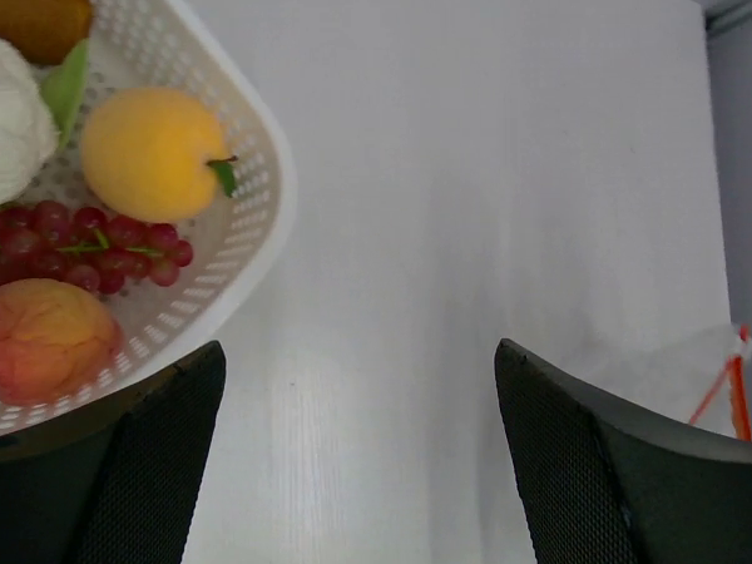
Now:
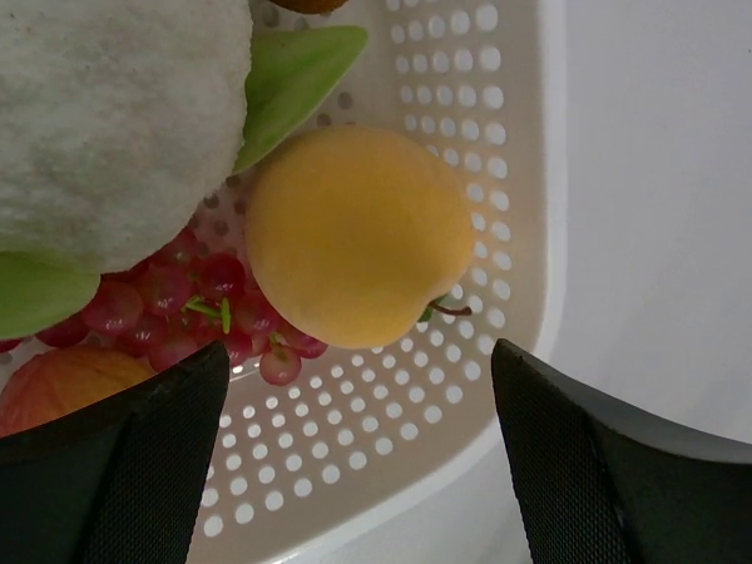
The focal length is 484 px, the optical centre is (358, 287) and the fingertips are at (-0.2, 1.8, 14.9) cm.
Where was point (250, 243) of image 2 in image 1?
[93, 189]
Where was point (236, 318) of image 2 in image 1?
[110, 238]
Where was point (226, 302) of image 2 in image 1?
[97, 230]
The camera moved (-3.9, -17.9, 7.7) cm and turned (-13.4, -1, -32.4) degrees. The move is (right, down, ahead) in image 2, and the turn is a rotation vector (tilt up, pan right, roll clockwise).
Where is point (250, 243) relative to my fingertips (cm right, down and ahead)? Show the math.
Same point in image 1: (93, 189)
Lens distortion: small
Without the rotation = (93, 189) rotated by (13.4, 1, 32.4) degrees = (210, -74)
Shift in y = -74 − 243 = -317 px
Pixels from centre = -74 − 287 = -361 px
Depth = (focal length × move down − pixels from centre × move ahead) ÷ shift = (484 × (-17.9) − (-361) × 7.7) ÷ (-317) = (-8663.6 − (-2779.7)) ÷ (-317) = -5883.9 ÷ (-317) = 18.6 cm
Right of the camera = (x − centre x) × depth ÷ focal length = (250 − 358) × 18.6 ÷ 484 = -4.2 cm
Down from the camera = (y − centre y) × depth ÷ focal length = (243 − 287) × 18.6 ÷ 484 = -1.7 cm
From the fingertips = (right, down, depth) − fingertips = (-4.2, -1.7, 18.6) − (-0.2, 1.8, 14.9) = (-4.0, -3.5, 3.7) cm
If I closed now, would that point be between the fingertips? no
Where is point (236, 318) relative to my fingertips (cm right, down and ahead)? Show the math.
Same point in image 1: (110, 238)
Lens distortion: small
Without the rotation = (110, 238) rotated by (13.4, 1, 32.4) degrees = (202, -11)
Shift in y = -11 − 318 = -329 px
Pixels from centre = -11 − 287 = -298 px
Depth = (focal length × move down − pixels from centre × move ahead) ÷ shift = (484 × (-17.9) − (-298) × 7.7) ÷ (-329) = (-8663.6 − (-2294.6)) ÷ (-329) = -6369 ÷ (-329) = 19.4 cm
Right of the camera = (x − centre x) × depth ÷ focal length = (236 − 358) × 19.4 ÷ 484 = -4.9 cm
Down from the camera = (y − centre y) × depth ÷ focal length = (318 − 287) × 19.4 ÷ 484 = 1.2 cm
From the fingertips = (right, down, depth) − fingertips = (-4.9, 1.2, 19.4) − (-0.2, 1.8, 14.9) = (-4.7, -0.6, 4.5) cm
If I closed now, would that point be between the fingertips? no
